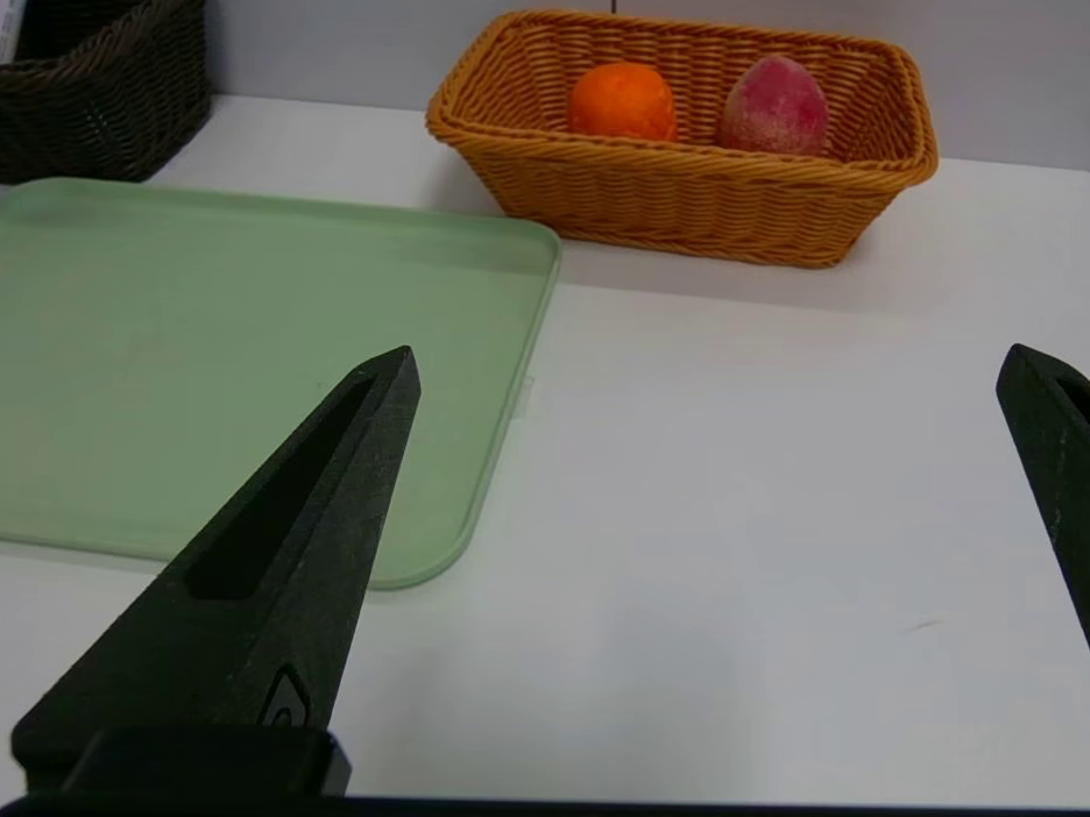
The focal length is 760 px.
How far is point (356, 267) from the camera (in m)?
0.472
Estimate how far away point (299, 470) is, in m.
0.096
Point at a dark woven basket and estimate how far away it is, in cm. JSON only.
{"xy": [89, 111], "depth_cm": 47.7}
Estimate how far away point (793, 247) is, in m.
0.474
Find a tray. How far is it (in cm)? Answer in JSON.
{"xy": [135, 320], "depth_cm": 42.7}
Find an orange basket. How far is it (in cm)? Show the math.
Position in the image: (699, 198)
Edge pixels: (428, 114), (937, 162)
Apparent size = √((937 - 428)² + (162 - 114)²) = 511 px
Actual size ≈ 28.8 cm
Distance from the camera = focal length × actual size / apparent size = 760 × 28.8 / 511 = 42.8 cm
